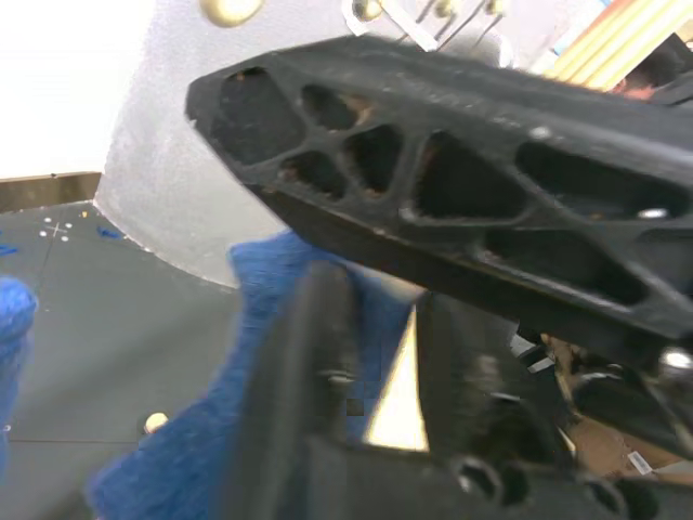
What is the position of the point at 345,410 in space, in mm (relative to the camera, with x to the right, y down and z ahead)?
(0, 22, 63)

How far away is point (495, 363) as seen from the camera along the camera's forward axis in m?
0.065

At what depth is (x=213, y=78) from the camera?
0.068m

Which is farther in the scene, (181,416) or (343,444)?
(181,416)

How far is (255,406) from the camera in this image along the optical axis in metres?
0.062

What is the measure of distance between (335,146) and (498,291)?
0.103ft

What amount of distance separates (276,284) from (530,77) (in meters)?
0.066

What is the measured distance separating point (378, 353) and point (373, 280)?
0.051ft

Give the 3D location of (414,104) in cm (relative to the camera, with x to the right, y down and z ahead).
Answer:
(0.9, -2.1, 5.5)

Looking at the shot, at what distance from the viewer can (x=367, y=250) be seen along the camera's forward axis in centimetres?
6.9

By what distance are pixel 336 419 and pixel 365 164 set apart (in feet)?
0.120

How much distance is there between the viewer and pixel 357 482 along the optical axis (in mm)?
44

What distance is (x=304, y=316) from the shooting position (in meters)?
0.067

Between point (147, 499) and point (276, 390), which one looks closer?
point (276, 390)

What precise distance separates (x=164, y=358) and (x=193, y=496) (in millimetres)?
828

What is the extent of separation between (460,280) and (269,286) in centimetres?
5.1

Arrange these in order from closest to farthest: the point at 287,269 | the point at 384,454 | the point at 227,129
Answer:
1. the point at 384,454
2. the point at 227,129
3. the point at 287,269

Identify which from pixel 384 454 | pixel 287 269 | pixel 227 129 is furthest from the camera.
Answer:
pixel 287 269

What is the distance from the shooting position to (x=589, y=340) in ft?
0.195

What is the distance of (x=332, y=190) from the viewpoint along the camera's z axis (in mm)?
64

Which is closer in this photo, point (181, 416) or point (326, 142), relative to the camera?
point (326, 142)

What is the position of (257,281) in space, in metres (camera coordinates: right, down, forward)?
(-0.021, 0.005, 0.101)

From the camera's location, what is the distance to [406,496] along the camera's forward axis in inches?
1.71
